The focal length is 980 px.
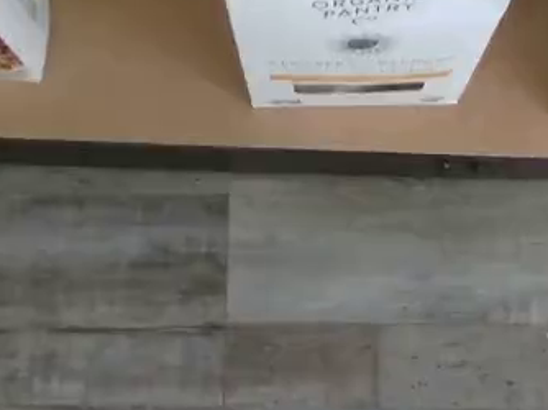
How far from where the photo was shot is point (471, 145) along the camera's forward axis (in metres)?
0.572

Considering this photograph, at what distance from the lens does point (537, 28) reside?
1.895 ft

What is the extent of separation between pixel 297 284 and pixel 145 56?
169 millimetres

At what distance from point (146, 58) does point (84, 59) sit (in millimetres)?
36

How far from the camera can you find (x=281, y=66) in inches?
19.46

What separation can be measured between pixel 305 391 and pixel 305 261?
83 mm

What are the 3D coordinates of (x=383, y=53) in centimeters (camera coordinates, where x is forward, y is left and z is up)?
(47.8, -5.2, 7.3)

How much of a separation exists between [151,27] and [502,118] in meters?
0.210

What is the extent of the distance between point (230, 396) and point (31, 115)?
0.207 meters

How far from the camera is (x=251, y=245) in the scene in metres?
0.638

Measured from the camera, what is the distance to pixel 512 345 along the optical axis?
24.34 inches

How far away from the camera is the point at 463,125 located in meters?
0.572

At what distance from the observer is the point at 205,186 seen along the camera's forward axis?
646 mm

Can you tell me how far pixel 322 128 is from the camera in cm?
57.5

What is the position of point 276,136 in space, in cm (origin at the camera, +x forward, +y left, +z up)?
(57.5, -0.2, 3.9)

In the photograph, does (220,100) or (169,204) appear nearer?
(220,100)

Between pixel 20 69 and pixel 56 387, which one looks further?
pixel 56 387

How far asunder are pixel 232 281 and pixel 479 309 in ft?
0.525

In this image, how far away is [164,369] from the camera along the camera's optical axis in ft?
2.053

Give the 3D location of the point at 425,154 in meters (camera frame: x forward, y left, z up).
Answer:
(0.587, -0.090, 0.030)

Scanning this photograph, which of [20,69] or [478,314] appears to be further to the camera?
[478,314]
